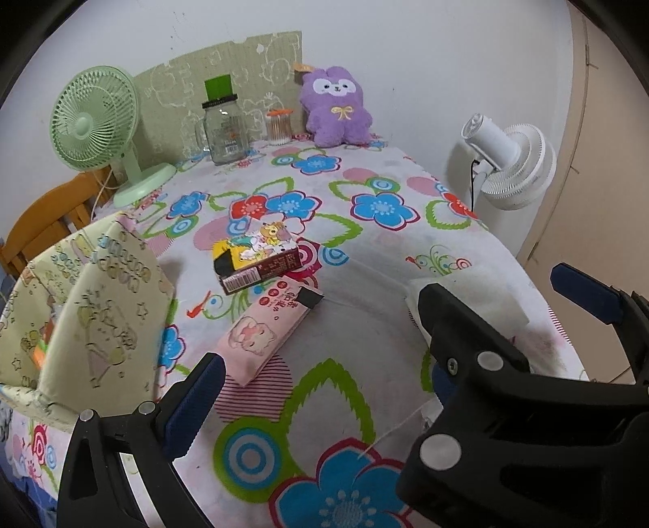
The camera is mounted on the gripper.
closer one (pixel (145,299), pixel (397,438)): pixel (397,438)
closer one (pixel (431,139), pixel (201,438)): pixel (201,438)
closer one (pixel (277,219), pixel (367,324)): pixel (367,324)
